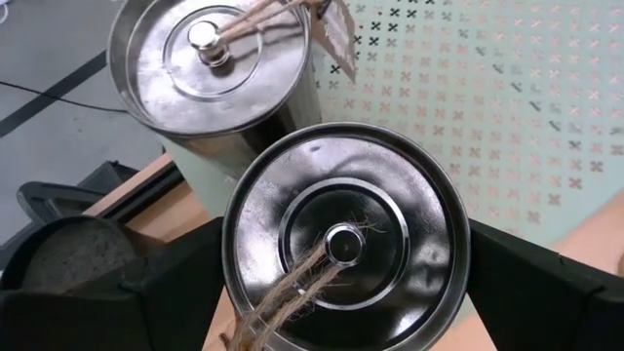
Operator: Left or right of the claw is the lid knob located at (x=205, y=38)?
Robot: left
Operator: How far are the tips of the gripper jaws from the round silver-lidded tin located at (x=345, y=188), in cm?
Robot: 2.1
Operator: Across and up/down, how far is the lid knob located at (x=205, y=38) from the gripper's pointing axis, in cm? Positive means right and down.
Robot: -4.9, -6.4
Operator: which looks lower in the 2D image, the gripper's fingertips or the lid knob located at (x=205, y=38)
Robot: the gripper's fingertips
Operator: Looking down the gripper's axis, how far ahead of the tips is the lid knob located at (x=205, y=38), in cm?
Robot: 2.5
